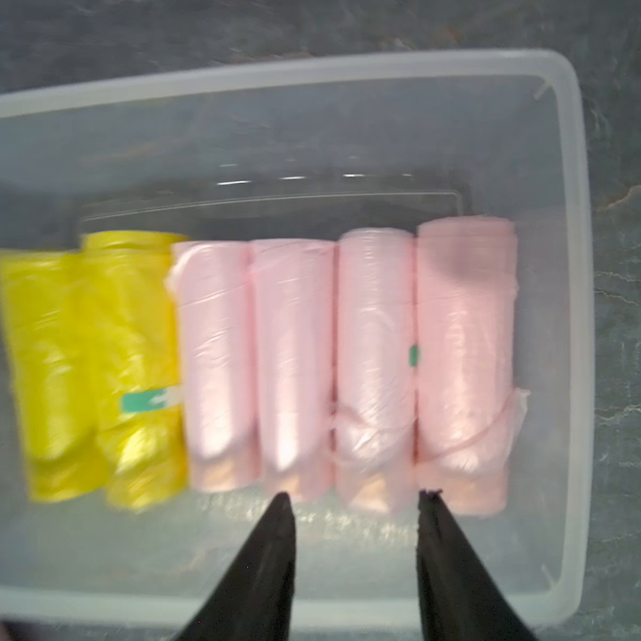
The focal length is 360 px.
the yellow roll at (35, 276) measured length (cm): 12
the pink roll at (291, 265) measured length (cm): 12
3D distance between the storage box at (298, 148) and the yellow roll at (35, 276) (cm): 15
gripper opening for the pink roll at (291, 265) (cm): 4
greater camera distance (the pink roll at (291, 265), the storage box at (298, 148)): storage box
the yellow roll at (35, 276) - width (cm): 4
